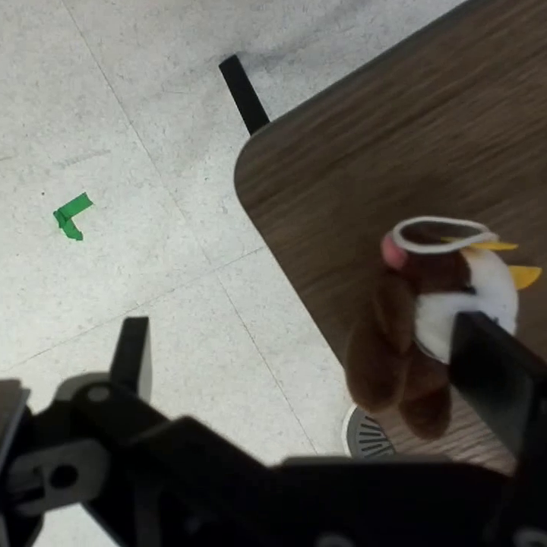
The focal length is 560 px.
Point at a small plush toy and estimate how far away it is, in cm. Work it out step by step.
Position in the image: (444, 278)
Endpoints: (396, 406), (476, 223)
Size in pixels = √((476 - 396)² + (406 - 223)²) = 200 px
True size ≈ 6.4 cm
Depth = focal length × true size / size in pixels = 560 × 6.4 / 200 = 17.9 cm
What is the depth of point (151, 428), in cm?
9.7
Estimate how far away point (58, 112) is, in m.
0.89
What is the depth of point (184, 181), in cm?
90.9
